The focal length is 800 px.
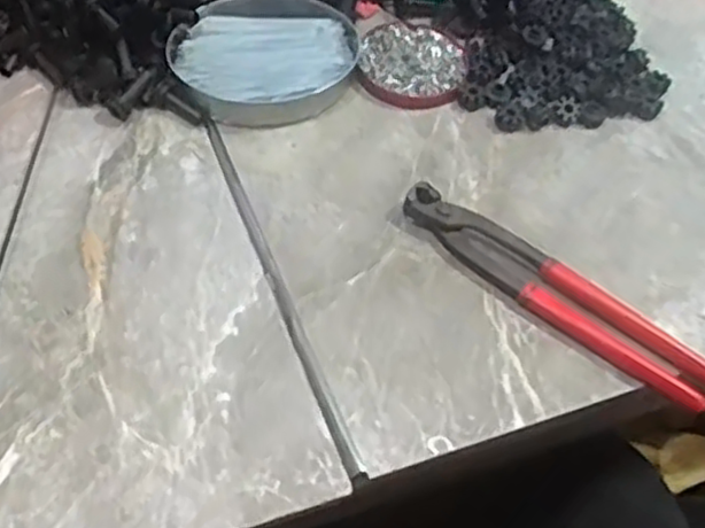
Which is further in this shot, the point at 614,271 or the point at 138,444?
the point at 614,271

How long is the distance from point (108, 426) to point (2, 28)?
1.005 feet

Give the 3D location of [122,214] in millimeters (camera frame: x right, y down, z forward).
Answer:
(-144, -31, 488)

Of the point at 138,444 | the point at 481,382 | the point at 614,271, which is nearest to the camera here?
the point at 138,444

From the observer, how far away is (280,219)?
50.4cm

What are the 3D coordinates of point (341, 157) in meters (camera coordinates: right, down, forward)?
(-0.008, -0.072, 0.542)

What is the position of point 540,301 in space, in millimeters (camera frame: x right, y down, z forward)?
(108, 21, 484)

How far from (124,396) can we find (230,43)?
0.873 ft

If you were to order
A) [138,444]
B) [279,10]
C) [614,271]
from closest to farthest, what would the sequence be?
[138,444] < [614,271] < [279,10]

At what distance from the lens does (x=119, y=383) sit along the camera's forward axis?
424mm

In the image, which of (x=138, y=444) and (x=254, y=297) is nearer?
(x=138, y=444)

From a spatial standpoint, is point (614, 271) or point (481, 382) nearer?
point (481, 382)

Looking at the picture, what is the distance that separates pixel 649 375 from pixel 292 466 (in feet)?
0.680

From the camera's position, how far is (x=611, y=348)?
1.557ft

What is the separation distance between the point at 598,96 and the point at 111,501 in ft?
1.371

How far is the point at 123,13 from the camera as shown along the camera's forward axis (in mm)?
550

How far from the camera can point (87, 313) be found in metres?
0.445

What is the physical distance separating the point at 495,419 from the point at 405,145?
0.202 m

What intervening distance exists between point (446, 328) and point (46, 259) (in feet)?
0.782

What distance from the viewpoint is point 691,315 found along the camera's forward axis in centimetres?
49.9

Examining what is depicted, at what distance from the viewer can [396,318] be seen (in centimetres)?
47.5

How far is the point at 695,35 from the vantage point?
0.653 metres

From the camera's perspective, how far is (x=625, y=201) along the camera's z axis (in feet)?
1.786
